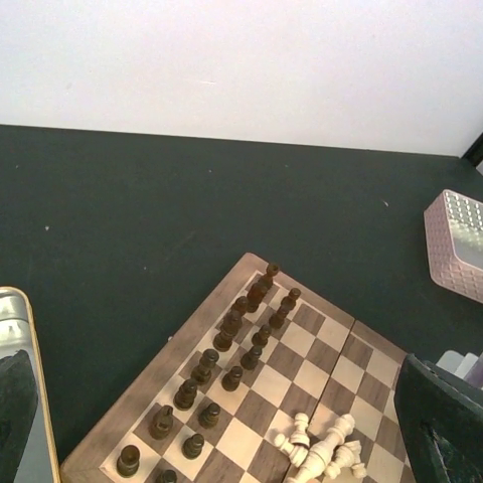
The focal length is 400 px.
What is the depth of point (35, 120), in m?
0.587
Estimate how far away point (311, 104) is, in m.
0.682
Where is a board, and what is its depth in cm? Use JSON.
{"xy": [326, 367], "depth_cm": 38.9}
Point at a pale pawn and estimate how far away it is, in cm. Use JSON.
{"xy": [299, 437], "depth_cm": 32.2}
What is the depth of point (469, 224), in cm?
65.1
